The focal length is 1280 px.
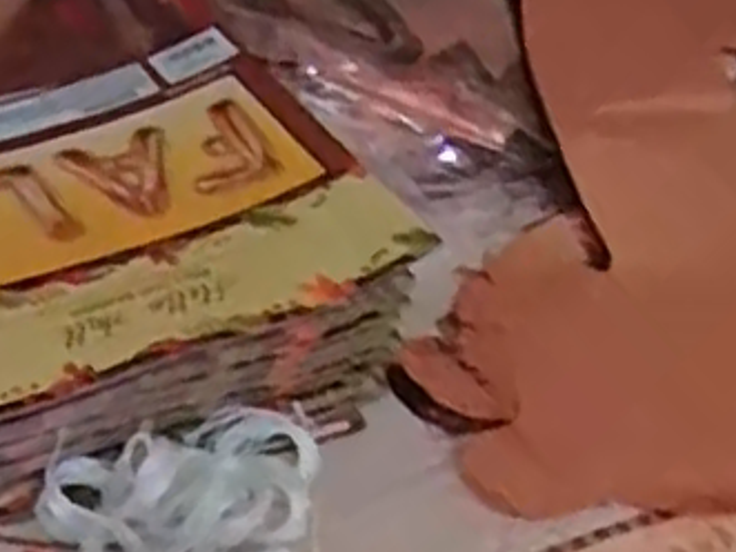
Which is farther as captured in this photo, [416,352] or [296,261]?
[416,352]

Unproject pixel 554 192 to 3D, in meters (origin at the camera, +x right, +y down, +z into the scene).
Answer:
(0.083, -0.037, 0.573)

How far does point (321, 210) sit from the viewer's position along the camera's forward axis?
0.447 metres

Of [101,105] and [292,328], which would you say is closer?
[292,328]

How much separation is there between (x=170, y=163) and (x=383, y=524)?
15.1 cm

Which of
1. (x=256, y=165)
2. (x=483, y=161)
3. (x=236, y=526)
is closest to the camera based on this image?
(x=236, y=526)

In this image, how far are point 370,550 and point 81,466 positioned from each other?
3.88 inches

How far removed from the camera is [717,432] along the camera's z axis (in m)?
0.499

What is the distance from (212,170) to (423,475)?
0.133 meters

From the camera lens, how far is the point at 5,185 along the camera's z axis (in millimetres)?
450

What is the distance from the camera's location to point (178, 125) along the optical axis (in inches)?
19.25

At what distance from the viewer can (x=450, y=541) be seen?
435 mm

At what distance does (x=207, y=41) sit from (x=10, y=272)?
0.145m

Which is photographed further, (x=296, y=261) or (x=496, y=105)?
(x=496, y=105)

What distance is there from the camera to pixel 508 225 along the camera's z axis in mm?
570

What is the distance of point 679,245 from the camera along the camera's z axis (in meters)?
0.555

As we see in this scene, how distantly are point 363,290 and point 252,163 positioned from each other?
7.0cm

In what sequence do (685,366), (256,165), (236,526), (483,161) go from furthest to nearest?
(483,161)
(685,366)
(256,165)
(236,526)

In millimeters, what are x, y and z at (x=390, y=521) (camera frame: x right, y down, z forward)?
(7, 83, 437)

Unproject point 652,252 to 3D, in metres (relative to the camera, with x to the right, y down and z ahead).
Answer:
(0.120, -0.010, 0.550)

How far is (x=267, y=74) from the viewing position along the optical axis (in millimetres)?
524

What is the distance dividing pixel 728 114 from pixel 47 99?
310mm

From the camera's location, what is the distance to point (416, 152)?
567mm
